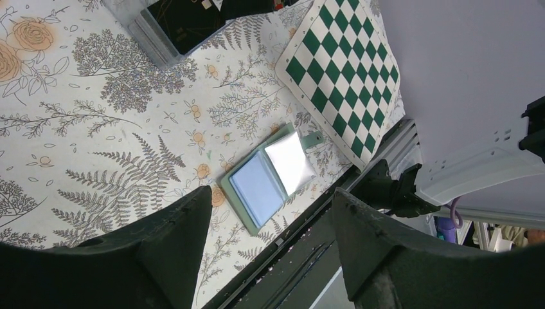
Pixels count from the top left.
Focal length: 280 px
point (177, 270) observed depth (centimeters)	9.8
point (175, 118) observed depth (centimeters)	33.6
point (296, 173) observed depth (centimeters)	44.6
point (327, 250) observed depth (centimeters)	51.6
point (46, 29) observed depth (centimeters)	25.8
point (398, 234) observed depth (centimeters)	8.4
